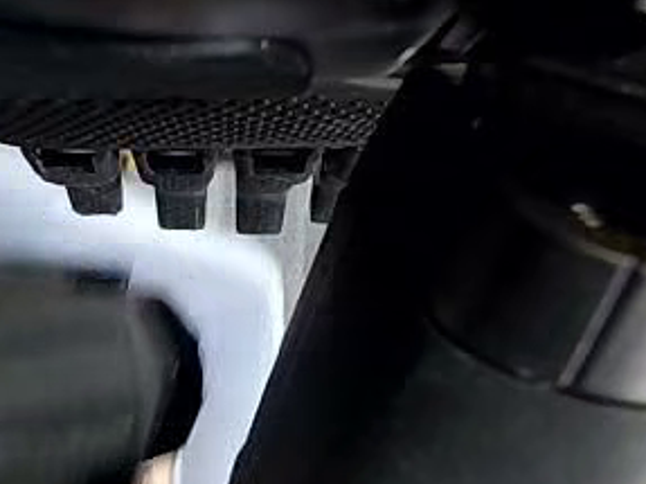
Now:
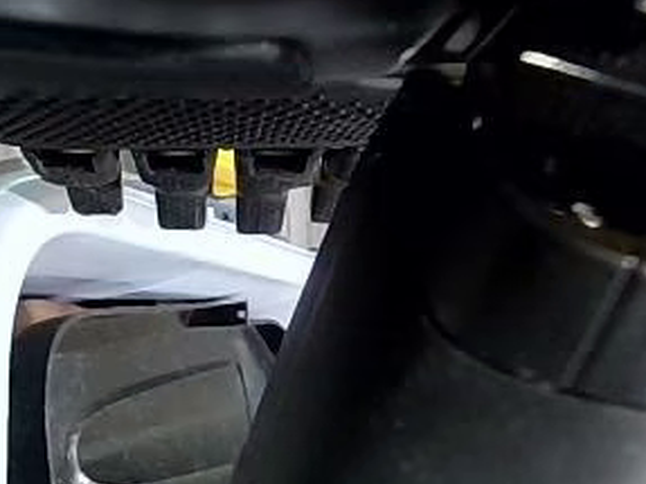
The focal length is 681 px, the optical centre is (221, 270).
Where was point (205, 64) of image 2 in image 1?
on the gripper
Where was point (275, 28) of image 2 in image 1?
on the gripper
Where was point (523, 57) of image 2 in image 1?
on the gripper
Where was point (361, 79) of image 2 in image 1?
on the gripper
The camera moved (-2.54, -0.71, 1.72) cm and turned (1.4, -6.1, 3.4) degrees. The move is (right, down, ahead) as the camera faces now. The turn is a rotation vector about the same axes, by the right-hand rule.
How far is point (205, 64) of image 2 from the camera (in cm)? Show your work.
In image 1: it moves with the camera, so can't triangulate
Depth by eye: about 6.3 cm
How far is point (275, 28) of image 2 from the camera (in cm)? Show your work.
In image 1: it moves with the camera, so can't triangulate
Depth by eye: about 5.8 cm
